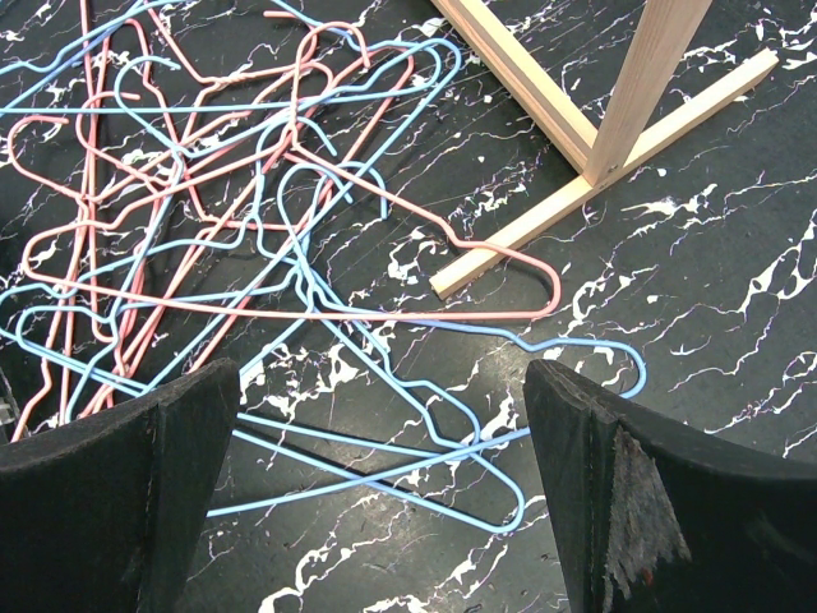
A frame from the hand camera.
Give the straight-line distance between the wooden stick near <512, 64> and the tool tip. 27.5 centimeters.
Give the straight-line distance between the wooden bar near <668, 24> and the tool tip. 17.3 centimeters.
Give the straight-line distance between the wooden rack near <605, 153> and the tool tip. 21.6 centimeters.
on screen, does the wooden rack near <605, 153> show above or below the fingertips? Above.
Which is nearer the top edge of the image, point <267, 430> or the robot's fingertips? The robot's fingertips.
